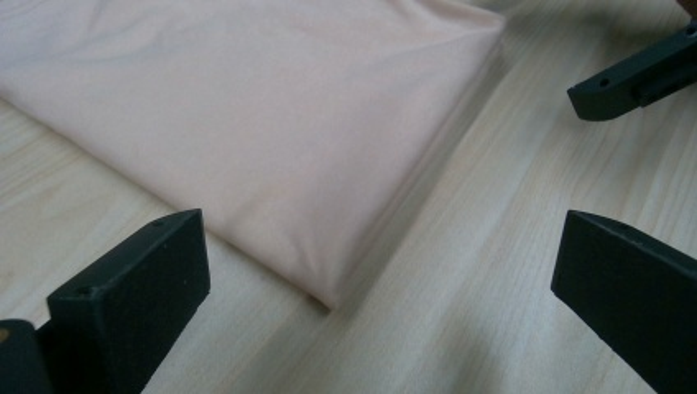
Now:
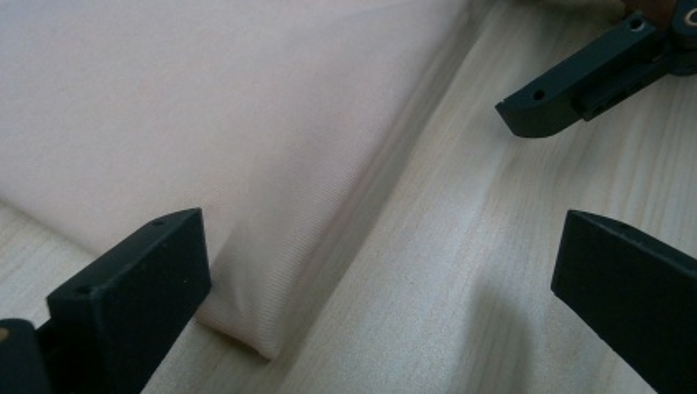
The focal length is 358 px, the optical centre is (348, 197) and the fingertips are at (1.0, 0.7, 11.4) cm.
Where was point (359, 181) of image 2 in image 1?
[406, 179]
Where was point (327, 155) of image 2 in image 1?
[382, 157]
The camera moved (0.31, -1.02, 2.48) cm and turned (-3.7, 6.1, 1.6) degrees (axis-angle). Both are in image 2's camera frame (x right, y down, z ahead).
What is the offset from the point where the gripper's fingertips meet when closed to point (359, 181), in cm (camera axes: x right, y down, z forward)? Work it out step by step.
Match in image 1: (406, 179)
Lens distortion: small
Without the rotation = (406, 179) rotated by (3.7, -6.1, -1.6) degrees = (367, 155)
Disparity in y = 155 - 181 = -26 px
Pixels from centre = 155 - 197 = -42 px
Depth = (focal length · move down - pixels from centre · move ahead) / disparity = (358 · (-1.02) - (-42) · 2.48) / (-26) = (-365.16 - (-104.16)) / (-26) = -261 / (-26) = 10.0 cm
Right of the camera = (x - centre x) · depth / focal length = (359 - 348) · 10.0 / 358 = 0.3 cm
Down from the camera = (y - centre y) · depth / focal length = (181 - 197) · 10.0 / 358 = -0.4 cm
Offset = (right, down, depth) - fingertips = (0.3, -0.4, 10.0) - (1.0, 0.7, 11.4) = (-0.7, -1.1, -1.4) cm
Between the fingers? maybe
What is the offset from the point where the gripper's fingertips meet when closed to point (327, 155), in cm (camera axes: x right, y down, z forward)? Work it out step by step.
Match in image 1: (382, 157)
Lens distortion: small
Without the rotation = (382, 157) rotated by (3.7, -6.1, -1.6) degrees = (342, 133)
Disparity in y = 133 - 155 = -22 px
Pixels from centre = 133 - 197 = -64 px
Depth = (focal length · move down - pixels from centre · move ahead) / disparity = (358 · (-1.02) - (-64) · 2.48) / (-22) = (-365.16 - (-158.72)) / (-22) = -206.44 / (-22) = 9.4 cm
Right of the camera = (x - centre x) · depth / focal length = (327 - 348) · 9.4 / 358 = -0.6 cm
Down from the camera = (y - centre y) · depth / focal length = (155 - 197) · 9.4 / 358 = -1.1 cm
Offset = (right, down, depth) - fingertips = (-0.6, -1.1, 9.4) - (1.0, 0.7, 11.4) = (-1.6, -1.8, -2.0) cm
Between the fingers? no
